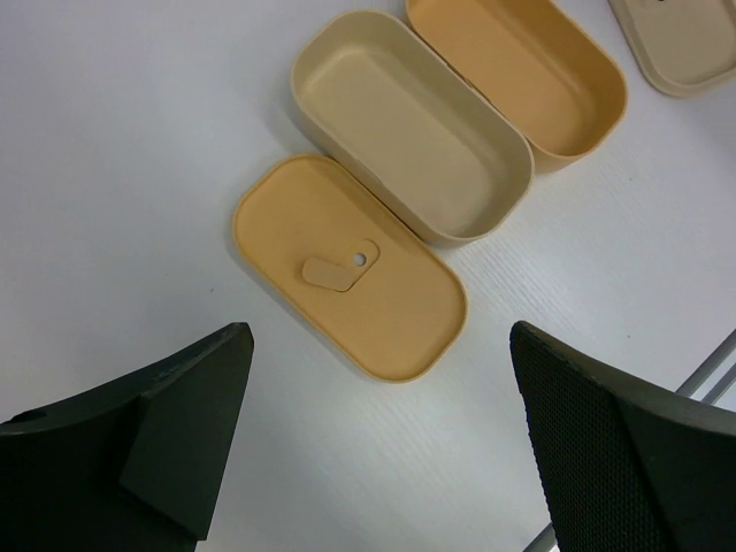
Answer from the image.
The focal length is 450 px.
how much distance between gripper fingers and the orange lid at column 345, row 270 about 185 mm
Would you say the cream tray at column 414, row 144 is less than 160 mm from the gripper's fingertips? Answer yes or no. no
Is the orange tray at column 518, row 69 found on the right side of the jaws from the camera's view? Answer yes or no. yes
Still short of the orange tray at column 518, row 69 after the jaws advance 200 mm straight ahead? Answer yes or no. yes
